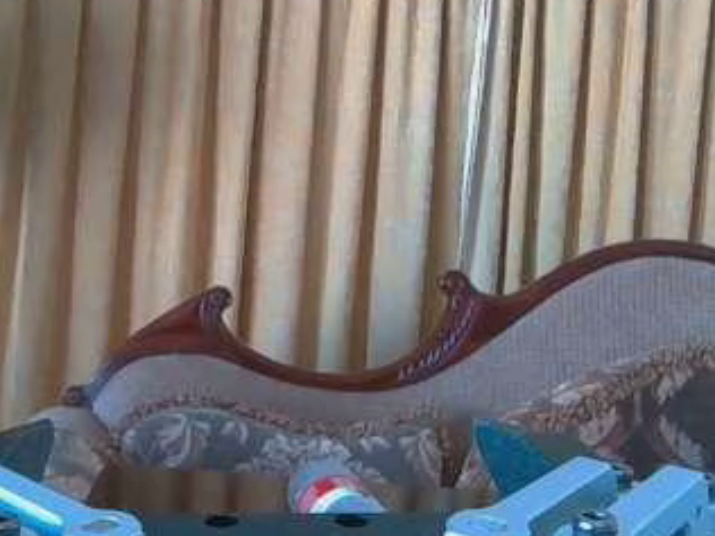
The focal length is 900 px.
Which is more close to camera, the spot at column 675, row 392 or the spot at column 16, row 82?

The spot at column 675, row 392.

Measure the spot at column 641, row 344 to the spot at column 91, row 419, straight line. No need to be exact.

About 4 ft.

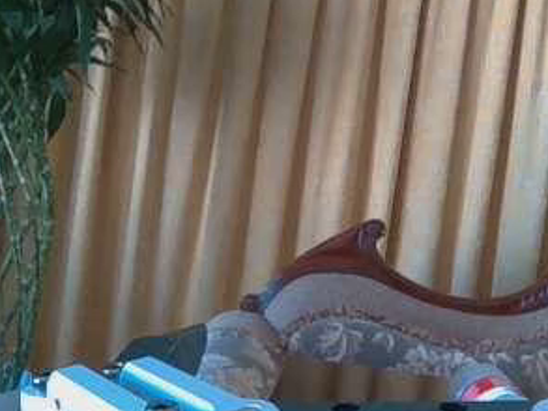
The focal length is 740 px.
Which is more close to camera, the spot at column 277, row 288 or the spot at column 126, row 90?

The spot at column 277, row 288.

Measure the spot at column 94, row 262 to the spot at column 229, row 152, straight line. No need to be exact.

About 2 ft.

